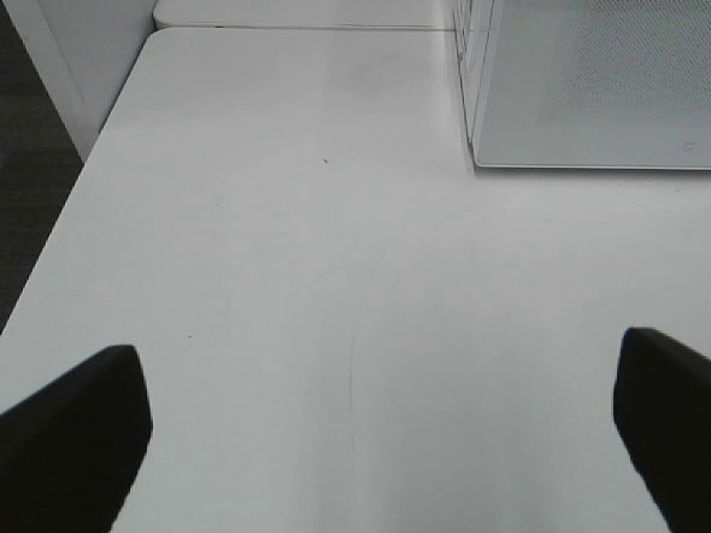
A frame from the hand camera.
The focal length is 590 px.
Q1. is the gripper right of the microwave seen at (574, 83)
A1. no

Q2. The microwave: how far in front of the fingers, along the direction the hand points?
A2. 36.4 centimetres

Q3. To center the gripper's aim on the microwave, which vertical direction in the camera picture?
A3. up

